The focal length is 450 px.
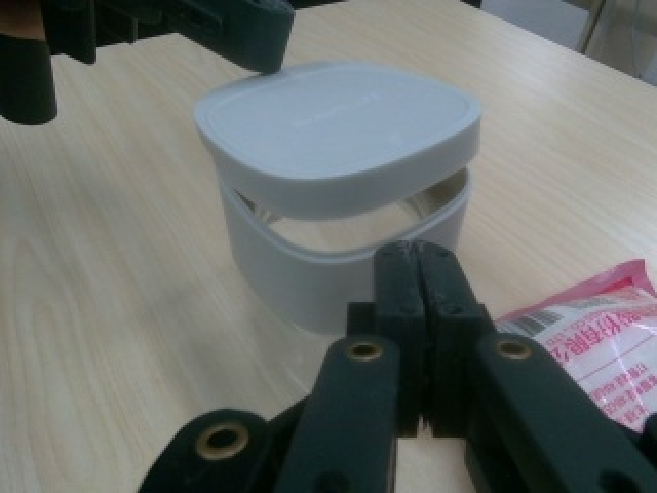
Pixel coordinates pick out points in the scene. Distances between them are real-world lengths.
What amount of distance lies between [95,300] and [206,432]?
20.6 cm

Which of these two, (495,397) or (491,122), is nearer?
(495,397)

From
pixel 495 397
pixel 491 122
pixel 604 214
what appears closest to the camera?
pixel 495 397

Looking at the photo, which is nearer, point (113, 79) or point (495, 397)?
point (495, 397)

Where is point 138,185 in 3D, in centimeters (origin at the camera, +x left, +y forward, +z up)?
(12.1, 29.9, 3.9)

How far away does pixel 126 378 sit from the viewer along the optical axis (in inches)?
8.16

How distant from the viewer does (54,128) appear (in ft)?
1.129

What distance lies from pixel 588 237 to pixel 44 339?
30.6 centimetres

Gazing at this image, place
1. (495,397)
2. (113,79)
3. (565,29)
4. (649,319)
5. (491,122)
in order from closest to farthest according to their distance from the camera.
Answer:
(495,397)
(649,319)
(491,122)
(113,79)
(565,29)

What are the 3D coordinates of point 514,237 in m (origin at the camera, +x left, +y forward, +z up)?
(-0.116, 0.268, 0.006)

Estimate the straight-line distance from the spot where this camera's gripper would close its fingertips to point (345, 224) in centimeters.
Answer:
16.5

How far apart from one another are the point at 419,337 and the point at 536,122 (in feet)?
1.151

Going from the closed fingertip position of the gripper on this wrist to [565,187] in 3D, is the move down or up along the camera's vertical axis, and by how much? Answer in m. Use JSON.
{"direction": "up", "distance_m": 0.048}

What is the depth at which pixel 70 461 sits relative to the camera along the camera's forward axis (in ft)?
0.603

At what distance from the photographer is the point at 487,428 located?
6.6 cm

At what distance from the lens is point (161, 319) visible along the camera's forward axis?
0.750 feet

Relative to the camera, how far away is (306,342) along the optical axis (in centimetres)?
21.9

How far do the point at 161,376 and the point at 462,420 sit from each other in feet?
0.551

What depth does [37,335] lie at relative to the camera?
224mm

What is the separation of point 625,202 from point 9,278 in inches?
14.93

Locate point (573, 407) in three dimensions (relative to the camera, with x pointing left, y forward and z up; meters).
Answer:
(-0.032, 0.055, -0.021)

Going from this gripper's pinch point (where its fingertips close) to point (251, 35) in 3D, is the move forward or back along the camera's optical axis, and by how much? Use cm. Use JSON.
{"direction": "forward", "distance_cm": 5.5}

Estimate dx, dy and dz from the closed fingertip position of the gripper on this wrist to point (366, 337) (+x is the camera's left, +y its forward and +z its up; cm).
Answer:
(1.3, -3.8, -0.8)

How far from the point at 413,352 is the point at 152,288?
198 mm

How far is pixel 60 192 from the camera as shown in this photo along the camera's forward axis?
295mm

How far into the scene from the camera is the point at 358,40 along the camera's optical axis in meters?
0.464

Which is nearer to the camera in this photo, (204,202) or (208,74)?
(204,202)
